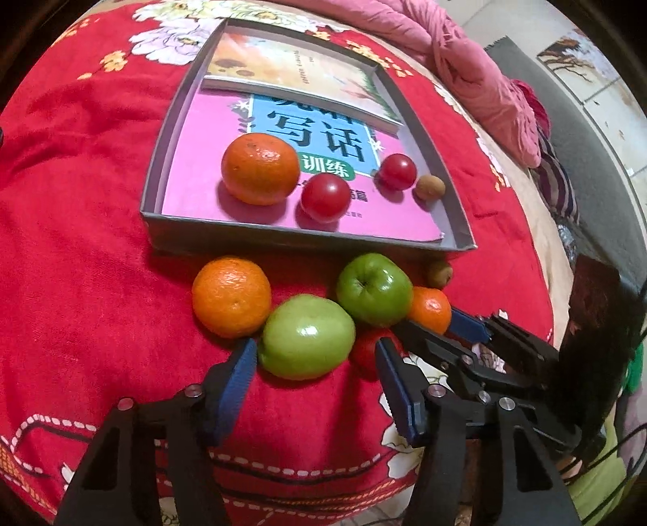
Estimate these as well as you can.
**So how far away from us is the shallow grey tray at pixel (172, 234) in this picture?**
9.3 centimeters.

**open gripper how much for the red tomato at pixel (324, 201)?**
2.7 centimeters.

